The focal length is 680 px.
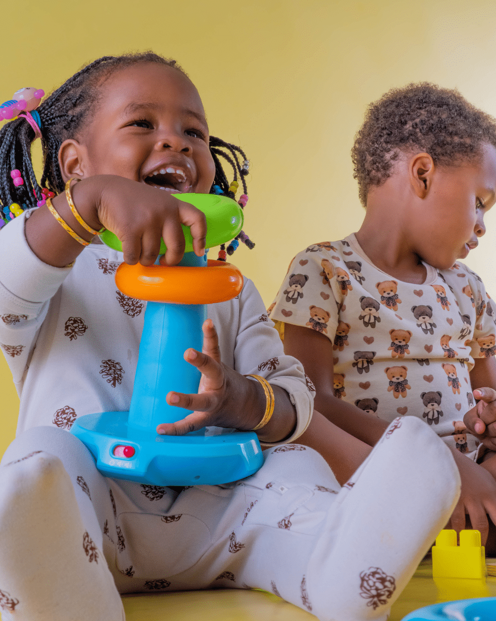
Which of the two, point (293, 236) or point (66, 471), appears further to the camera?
point (293, 236)

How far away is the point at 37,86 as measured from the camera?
52.0 inches

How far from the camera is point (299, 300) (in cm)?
89

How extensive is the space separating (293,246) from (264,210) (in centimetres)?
11

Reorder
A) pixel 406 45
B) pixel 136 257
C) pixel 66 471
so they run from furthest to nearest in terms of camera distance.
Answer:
pixel 406 45
pixel 136 257
pixel 66 471

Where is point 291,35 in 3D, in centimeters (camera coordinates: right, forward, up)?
(10, 165, 67)

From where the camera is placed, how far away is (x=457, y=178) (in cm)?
98

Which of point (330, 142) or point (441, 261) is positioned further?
point (330, 142)

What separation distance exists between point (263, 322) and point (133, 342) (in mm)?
146

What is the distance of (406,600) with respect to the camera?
0.52 m

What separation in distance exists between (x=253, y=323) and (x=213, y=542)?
0.24 meters

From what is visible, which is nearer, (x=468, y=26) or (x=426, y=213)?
(x=426, y=213)

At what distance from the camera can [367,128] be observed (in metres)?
1.12

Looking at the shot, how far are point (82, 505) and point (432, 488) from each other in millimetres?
220

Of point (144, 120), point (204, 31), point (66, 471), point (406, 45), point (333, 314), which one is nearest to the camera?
point (66, 471)

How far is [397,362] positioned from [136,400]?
0.46m

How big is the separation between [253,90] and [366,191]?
603 mm

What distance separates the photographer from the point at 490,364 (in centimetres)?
108

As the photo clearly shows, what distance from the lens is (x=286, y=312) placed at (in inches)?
35.0

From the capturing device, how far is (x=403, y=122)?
1056mm

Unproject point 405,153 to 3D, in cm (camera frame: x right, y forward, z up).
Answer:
(24, 103, 24)

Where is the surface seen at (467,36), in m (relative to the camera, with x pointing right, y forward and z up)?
(0.62, 1.93, 0.78)

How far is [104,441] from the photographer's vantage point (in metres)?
0.51
